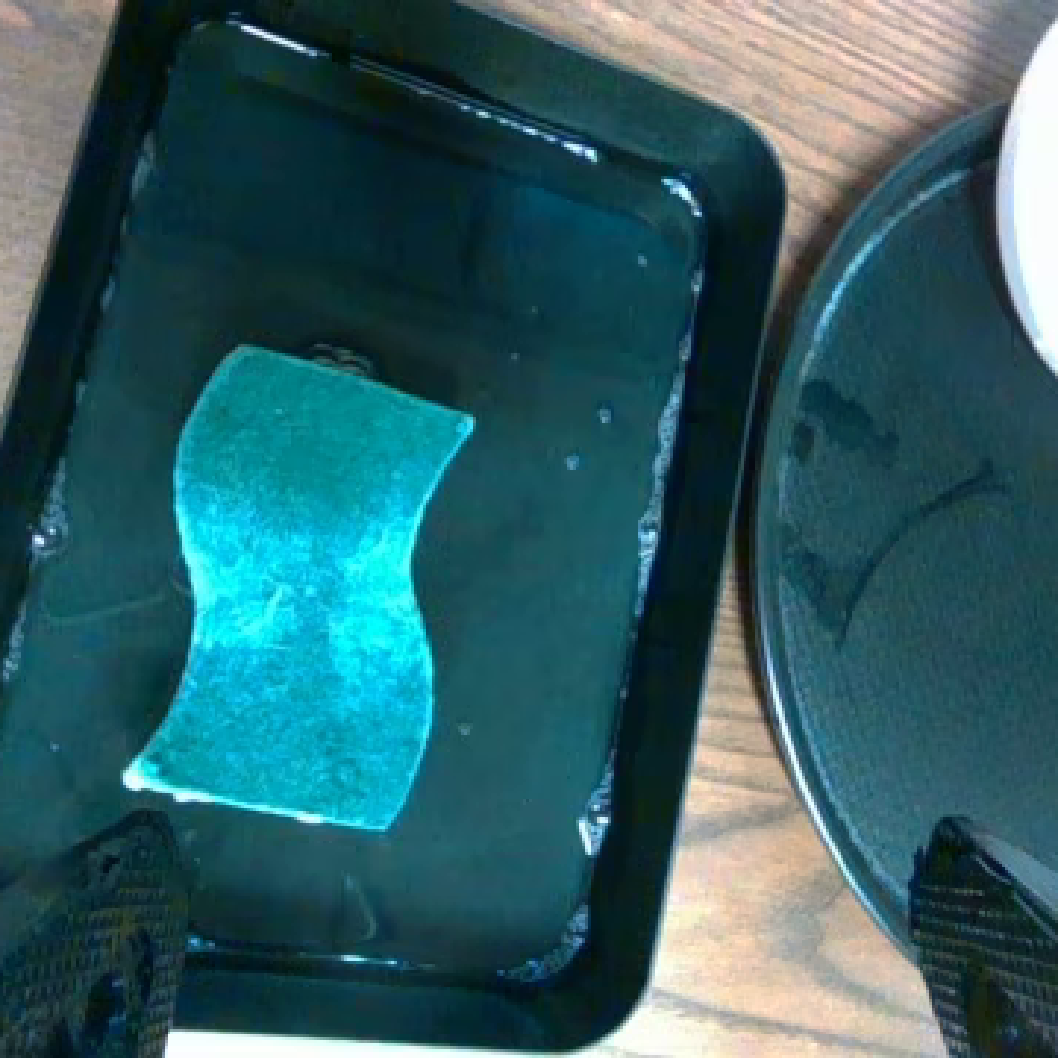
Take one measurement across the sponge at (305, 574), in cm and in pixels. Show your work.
Real span ≈ 11.6 cm
Edge pixels: (267, 813), (339, 369)
Apparent span = sqrt((339 - 267)^2 + (813 - 369)^2) = 450 px
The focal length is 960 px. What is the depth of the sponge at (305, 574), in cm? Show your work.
Depth = focal length * real span / apparent span = 960 * 11.6 / 450 = 24.7 cm
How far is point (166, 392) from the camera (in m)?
0.26
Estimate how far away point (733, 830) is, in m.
0.32
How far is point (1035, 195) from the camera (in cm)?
33.5
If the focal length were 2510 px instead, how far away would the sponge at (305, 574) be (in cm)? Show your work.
Depth = focal length * real span / apparent span = 2510 * 11.6 / 450 = 64.7 cm
